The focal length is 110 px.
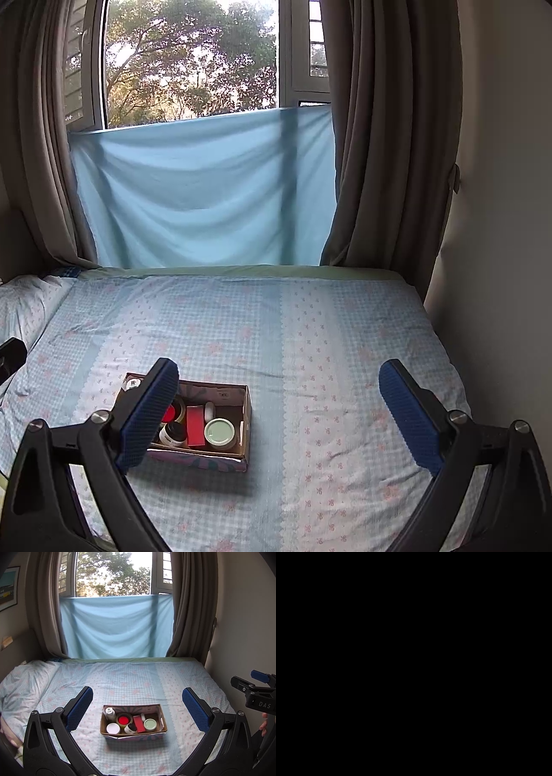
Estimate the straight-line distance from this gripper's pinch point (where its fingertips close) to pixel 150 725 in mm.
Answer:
479

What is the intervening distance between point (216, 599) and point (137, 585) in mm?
852

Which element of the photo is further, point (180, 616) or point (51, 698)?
point (180, 616)

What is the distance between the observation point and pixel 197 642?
3.462ft

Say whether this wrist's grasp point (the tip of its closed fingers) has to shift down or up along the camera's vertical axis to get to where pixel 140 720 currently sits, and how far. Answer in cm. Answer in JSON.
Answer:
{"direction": "down", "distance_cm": 30.9}

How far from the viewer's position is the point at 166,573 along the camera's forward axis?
83.5 centimetres

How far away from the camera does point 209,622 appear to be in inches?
35.13

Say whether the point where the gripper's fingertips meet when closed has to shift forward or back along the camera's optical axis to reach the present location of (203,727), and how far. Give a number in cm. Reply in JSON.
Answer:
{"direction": "back", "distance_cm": 6.8}

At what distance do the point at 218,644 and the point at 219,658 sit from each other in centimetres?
14.2

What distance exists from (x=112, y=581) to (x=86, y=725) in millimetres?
1263

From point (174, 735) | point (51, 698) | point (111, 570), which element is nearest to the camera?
point (174, 735)

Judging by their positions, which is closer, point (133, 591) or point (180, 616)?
point (180, 616)

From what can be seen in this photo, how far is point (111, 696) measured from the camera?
67.5 cm

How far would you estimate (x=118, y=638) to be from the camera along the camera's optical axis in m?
1.177

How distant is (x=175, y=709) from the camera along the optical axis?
0.592 meters

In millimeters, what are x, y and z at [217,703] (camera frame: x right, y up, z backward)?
(587, -341, -568)

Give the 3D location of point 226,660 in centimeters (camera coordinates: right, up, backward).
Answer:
(85.2, -3.0, -76.7)

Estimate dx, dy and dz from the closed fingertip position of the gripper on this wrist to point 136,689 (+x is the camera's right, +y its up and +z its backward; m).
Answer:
(-0.016, -0.193, -0.613)

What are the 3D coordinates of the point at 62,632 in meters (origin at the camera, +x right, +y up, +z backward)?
(-0.863, 0.288, -0.957)

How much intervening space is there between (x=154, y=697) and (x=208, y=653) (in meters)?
0.867

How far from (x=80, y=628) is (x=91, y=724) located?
1.016 metres

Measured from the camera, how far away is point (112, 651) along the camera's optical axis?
1.252 metres

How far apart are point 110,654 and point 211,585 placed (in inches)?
55.07

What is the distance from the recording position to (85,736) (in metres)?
0.410

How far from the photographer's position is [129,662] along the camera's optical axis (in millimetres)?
1011

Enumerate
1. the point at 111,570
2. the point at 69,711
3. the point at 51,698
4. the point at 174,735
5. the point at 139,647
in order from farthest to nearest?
1. the point at 139,647
2. the point at 111,570
3. the point at 51,698
4. the point at 174,735
5. the point at 69,711

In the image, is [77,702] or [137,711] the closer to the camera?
[77,702]
